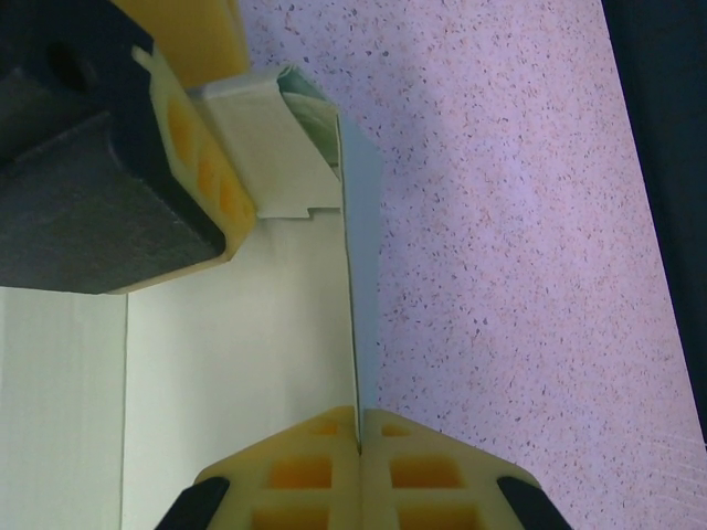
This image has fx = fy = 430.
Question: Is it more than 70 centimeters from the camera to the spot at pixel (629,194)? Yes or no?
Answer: No.

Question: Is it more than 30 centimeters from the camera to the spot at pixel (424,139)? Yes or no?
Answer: No.

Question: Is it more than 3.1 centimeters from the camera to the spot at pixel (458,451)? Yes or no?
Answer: Yes.

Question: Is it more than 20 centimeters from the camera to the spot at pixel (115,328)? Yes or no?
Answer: No.

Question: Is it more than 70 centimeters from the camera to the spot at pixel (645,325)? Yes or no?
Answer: No.

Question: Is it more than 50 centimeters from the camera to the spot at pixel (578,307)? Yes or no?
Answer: No.

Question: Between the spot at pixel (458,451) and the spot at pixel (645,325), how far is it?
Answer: 40.2 centimeters.

